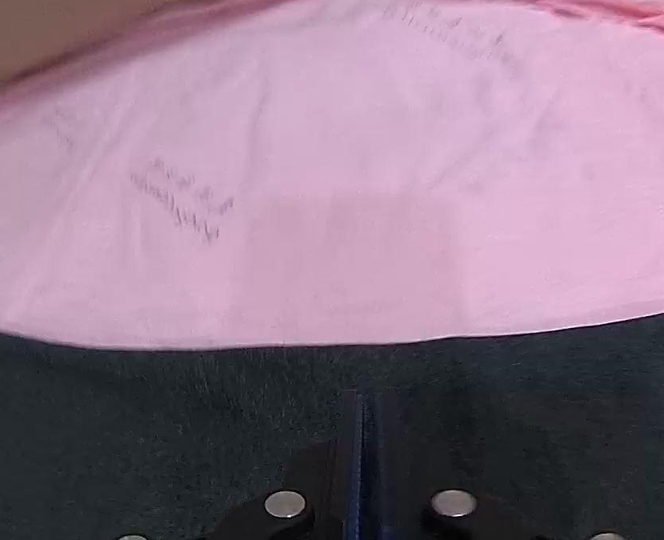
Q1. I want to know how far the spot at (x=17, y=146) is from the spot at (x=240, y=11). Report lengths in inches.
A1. 10.2in.

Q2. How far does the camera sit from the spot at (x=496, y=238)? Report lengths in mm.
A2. 206mm.

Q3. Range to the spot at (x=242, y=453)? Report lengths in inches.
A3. 6.5in.

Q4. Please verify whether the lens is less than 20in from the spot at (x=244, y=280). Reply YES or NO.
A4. YES.

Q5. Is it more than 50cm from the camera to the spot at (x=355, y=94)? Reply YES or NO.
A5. NO.

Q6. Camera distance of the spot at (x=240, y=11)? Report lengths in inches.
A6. 16.6in.

